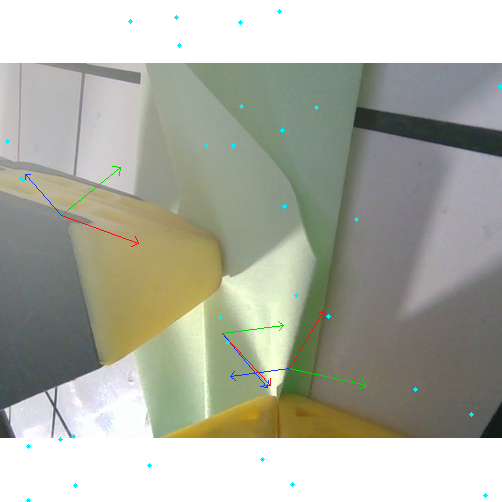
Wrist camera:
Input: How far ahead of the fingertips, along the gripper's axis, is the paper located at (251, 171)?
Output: 0.028 meters along the approach axis.
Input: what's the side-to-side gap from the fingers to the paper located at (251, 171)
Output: 0.007 meters to the left, roughly.
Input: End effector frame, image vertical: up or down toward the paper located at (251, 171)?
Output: Camera frame says up.
